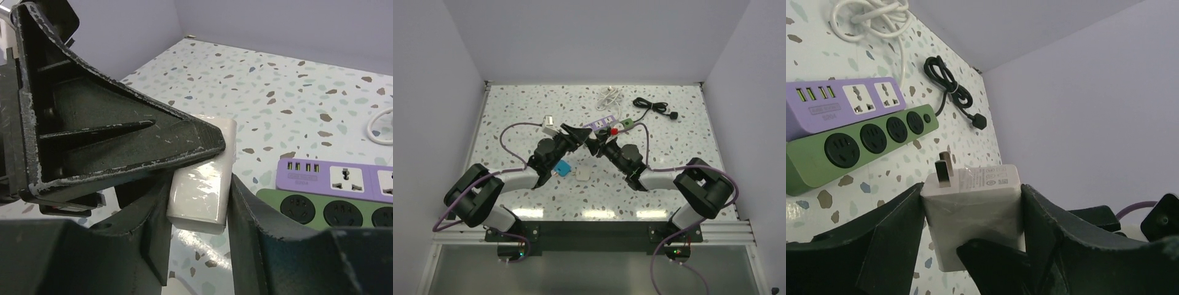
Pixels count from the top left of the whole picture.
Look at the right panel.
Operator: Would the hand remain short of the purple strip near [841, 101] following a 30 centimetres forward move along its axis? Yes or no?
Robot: no
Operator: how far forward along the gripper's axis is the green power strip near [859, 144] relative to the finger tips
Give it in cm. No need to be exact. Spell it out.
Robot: ten centimetres
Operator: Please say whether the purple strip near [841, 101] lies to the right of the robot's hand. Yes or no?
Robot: no
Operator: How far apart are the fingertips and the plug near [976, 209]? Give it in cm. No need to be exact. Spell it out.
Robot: two centimetres
